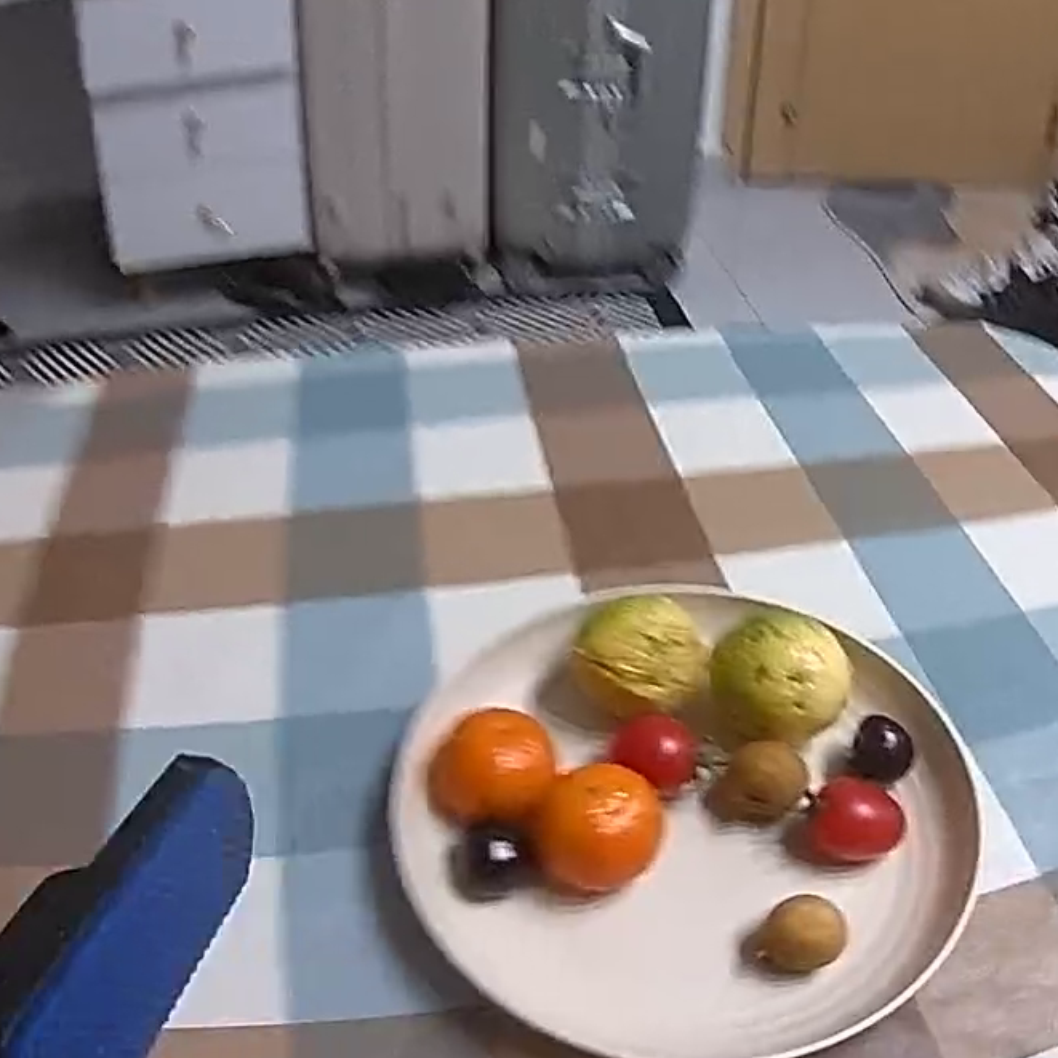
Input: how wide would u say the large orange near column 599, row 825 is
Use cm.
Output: 4.1 cm or so.
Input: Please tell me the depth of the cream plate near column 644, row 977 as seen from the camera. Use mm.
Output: 282 mm from the camera.
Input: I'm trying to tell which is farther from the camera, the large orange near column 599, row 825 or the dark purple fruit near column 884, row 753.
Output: The dark purple fruit is further away.
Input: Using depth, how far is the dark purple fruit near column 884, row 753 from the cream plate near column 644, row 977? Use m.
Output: 0.118 m or so.
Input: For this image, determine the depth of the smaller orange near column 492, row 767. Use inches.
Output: Estimated at 12.1 in.
